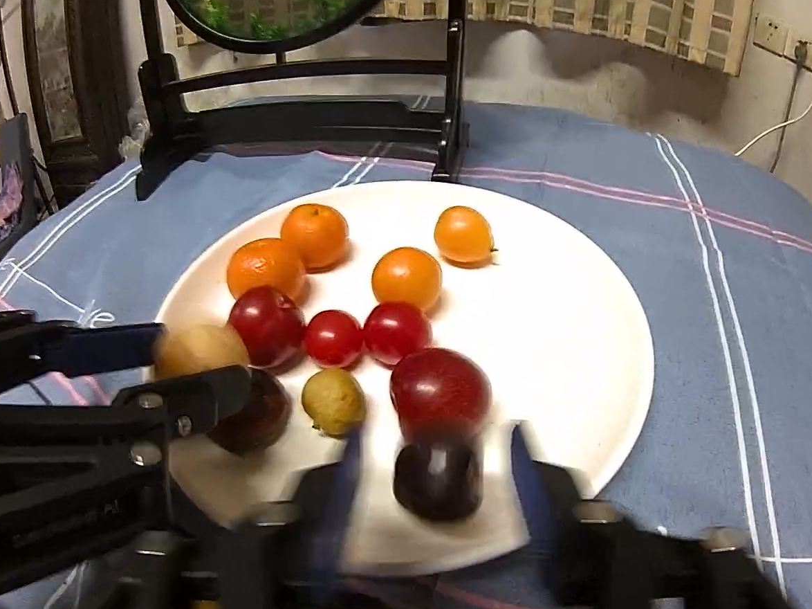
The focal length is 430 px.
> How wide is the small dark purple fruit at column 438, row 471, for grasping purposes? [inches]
Somewhere near 1.2 in.
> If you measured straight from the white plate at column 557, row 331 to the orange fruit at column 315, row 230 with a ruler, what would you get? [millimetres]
About 153 mm, straight-line.
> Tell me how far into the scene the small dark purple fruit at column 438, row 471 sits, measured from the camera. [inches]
Depth: 5.6 in.
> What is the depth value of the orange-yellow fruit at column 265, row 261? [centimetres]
It's roughly 21.3 cm from the lens.
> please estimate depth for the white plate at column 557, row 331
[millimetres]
224 mm from the camera.
